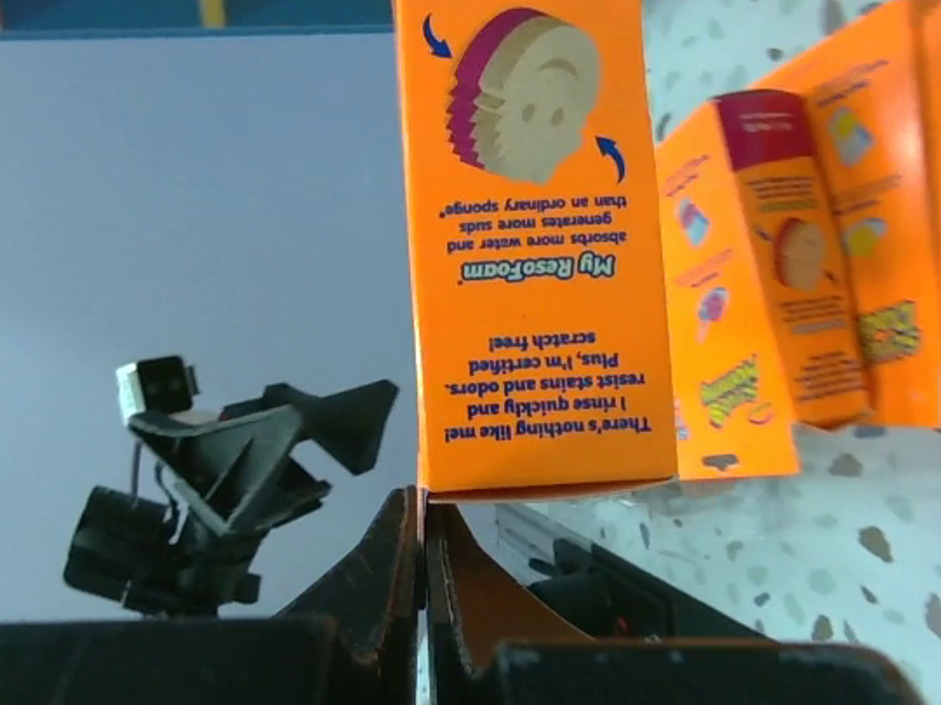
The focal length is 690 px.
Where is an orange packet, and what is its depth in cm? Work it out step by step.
Pixel: (529, 169)
Edges: (409, 249), (658, 236)
Apparent size = √((658 − 409)² + (249 − 236)²) = 249 px
True size ≈ 3.7 cm
Depth = focal length × true size / apparent size = 690 × 3.7 / 249 = 10.3 cm
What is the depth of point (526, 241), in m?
0.10
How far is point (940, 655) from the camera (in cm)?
30.2
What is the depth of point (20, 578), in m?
0.75
